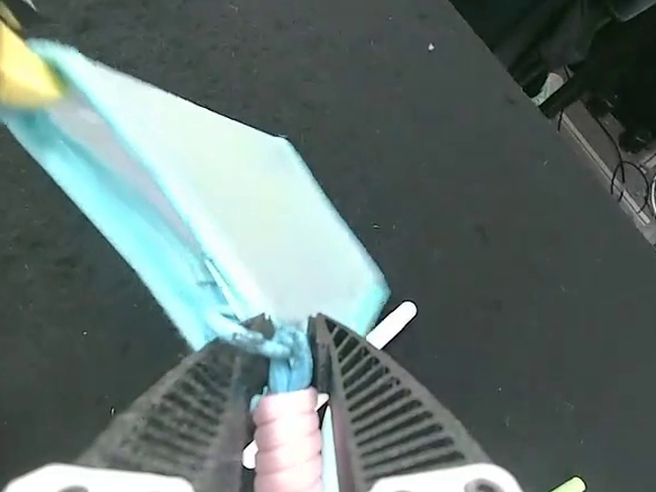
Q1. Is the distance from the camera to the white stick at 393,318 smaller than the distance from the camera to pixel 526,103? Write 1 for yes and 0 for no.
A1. 1

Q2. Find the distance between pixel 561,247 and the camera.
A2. 0.389 m

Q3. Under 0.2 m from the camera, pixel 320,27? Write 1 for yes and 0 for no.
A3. 0

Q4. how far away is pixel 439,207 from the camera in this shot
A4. 0.371 m

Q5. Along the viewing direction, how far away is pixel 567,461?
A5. 0.335 m

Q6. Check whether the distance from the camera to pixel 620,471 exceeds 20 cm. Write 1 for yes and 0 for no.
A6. 1

